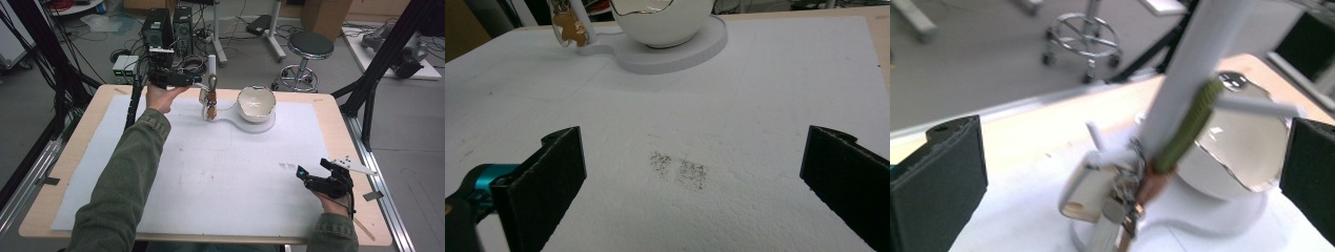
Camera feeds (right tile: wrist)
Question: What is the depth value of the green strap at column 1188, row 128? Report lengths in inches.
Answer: 6.2 in.

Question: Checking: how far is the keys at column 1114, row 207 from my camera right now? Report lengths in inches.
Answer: 8.0 in.

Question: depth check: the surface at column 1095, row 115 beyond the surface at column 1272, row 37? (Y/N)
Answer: N.

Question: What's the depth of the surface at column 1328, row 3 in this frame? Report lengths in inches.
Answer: 124.6 in.

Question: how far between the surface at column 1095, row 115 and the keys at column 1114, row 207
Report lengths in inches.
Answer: 8.6 in.

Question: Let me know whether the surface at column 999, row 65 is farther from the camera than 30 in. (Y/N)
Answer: Y.

